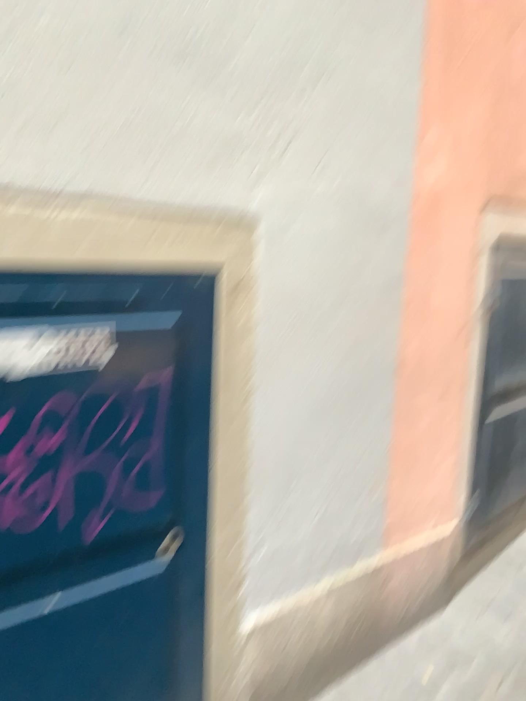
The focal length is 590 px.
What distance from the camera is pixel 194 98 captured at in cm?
125

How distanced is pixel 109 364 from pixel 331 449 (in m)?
0.77

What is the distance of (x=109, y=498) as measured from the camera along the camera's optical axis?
49.3 inches

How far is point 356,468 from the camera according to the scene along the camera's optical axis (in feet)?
5.93

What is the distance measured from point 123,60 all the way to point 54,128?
0.65ft

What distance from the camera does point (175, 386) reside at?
4.39 feet

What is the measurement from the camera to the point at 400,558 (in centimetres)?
204

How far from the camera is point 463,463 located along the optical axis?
2258 millimetres

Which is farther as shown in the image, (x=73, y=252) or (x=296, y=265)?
(x=296, y=265)

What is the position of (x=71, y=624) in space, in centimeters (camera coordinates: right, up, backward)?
(-41, -58, -124)

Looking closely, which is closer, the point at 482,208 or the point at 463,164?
the point at 463,164

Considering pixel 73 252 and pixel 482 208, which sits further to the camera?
pixel 482 208

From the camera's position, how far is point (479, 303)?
2.16 metres

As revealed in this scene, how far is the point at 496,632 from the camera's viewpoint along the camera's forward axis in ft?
7.18

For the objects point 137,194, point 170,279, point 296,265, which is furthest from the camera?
point 296,265

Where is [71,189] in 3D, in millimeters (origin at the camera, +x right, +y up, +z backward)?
(-365, 302, -1113)

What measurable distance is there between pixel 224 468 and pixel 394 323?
28.5 inches

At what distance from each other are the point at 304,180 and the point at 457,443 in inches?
48.3

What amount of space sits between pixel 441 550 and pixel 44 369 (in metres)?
1.71

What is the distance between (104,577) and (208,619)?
0.36 m

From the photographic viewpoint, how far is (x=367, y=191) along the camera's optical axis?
1650mm

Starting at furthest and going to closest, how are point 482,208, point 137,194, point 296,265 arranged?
1. point 482,208
2. point 296,265
3. point 137,194

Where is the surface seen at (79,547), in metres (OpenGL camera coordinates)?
(-0.39, -0.42, -1.23)
